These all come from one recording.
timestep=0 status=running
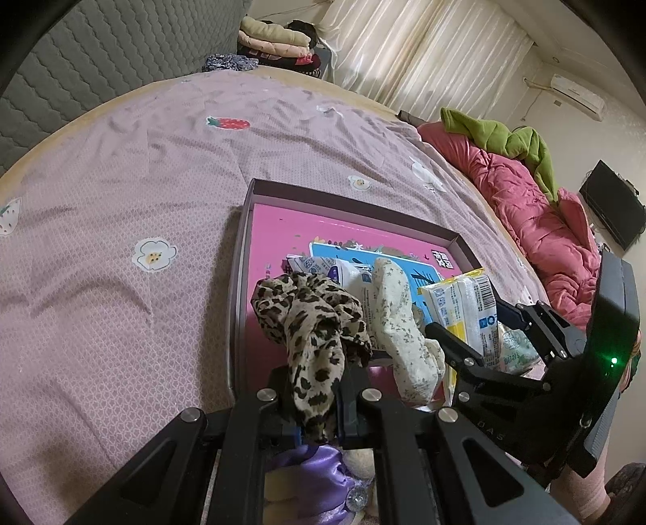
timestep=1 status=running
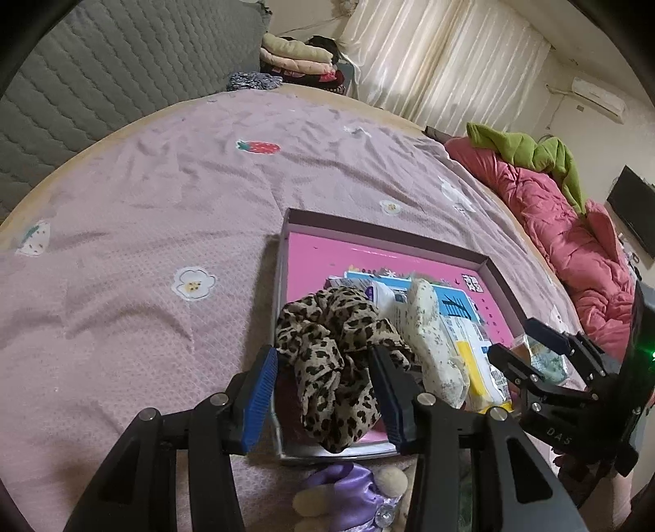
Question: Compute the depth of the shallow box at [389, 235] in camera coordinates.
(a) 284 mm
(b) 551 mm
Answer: (a)

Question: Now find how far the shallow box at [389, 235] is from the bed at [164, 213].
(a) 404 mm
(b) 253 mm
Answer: (b)

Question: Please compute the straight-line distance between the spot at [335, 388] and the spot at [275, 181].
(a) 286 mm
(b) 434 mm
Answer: (a)

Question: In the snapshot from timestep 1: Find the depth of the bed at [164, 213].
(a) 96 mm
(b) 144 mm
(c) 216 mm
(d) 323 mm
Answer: (c)

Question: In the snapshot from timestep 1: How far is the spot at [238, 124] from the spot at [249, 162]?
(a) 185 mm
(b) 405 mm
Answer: (a)

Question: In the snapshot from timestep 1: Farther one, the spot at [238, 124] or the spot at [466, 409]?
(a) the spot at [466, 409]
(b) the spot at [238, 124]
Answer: (b)

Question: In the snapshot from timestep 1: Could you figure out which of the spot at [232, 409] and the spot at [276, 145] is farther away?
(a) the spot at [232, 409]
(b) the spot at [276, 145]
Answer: (b)

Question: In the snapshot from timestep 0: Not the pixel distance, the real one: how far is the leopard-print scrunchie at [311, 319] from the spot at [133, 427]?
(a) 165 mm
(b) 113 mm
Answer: (b)

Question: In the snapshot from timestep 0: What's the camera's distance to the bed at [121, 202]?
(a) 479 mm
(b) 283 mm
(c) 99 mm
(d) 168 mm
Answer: (d)

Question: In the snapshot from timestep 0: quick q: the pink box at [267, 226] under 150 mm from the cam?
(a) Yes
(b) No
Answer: (b)

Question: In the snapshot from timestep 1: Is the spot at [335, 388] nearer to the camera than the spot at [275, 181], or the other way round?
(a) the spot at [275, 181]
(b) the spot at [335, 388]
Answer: (b)

